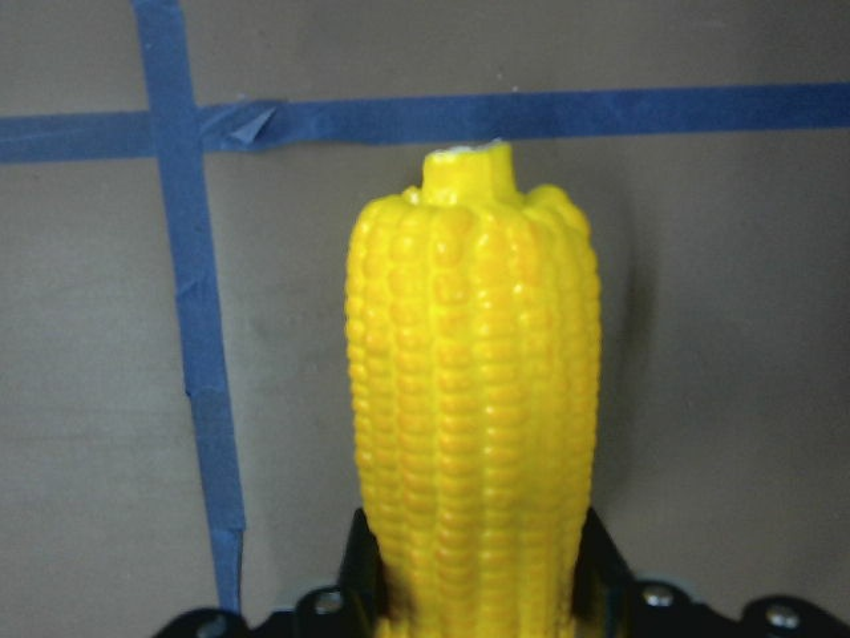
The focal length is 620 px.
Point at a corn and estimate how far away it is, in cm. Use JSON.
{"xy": [473, 331], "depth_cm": 11.2}
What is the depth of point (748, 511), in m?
0.176
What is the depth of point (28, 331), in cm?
15.1
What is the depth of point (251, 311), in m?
0.153
